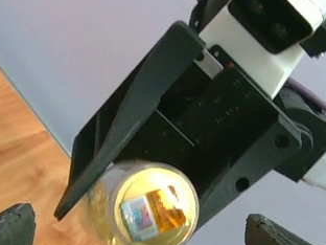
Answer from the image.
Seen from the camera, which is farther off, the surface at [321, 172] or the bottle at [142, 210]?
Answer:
the surface at [321, 172]
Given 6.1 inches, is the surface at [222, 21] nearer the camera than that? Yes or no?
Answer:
no
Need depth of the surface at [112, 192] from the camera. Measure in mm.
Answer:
174 millimetres
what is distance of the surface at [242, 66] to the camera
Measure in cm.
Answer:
25.2 centimetres
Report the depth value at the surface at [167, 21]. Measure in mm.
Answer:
726 millimetres
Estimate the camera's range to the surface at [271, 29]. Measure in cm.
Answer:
23.4 centimetres
